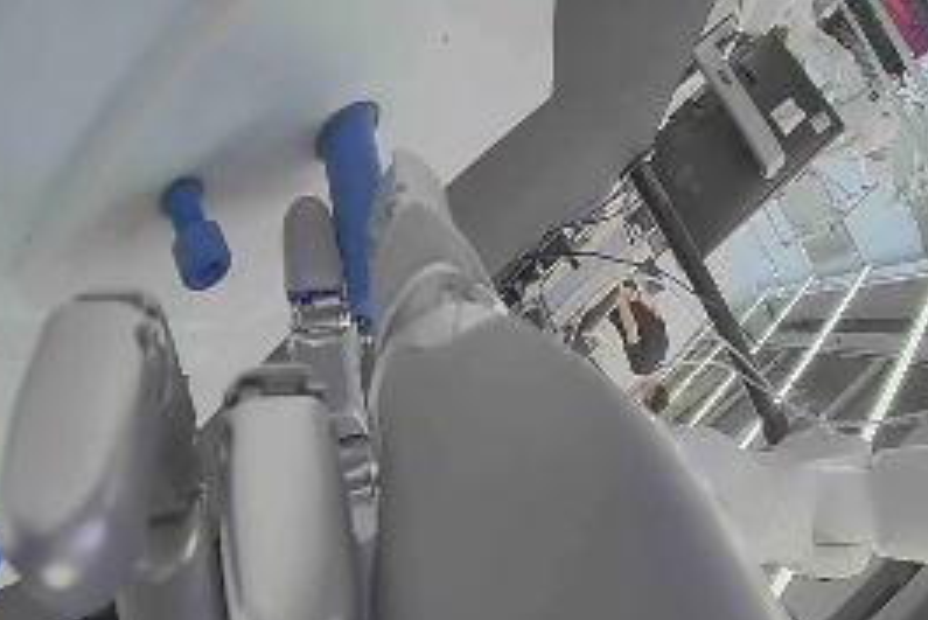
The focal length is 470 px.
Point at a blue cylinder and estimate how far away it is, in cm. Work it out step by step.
Pixel: (201, 253)
Endpoints: (178, 184), (212, 284)
Apparent size = √((212 - 178)² + (284 - 184)²) = 106 px
Actual size ≈ 2.2 cm
Distance from the camera = focal length · actual size / apparent size = 470 · 2.2 / 106 = 9.8 cm
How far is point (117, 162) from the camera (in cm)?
7.8
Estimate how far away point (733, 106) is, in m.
1.02
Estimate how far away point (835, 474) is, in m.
0.39
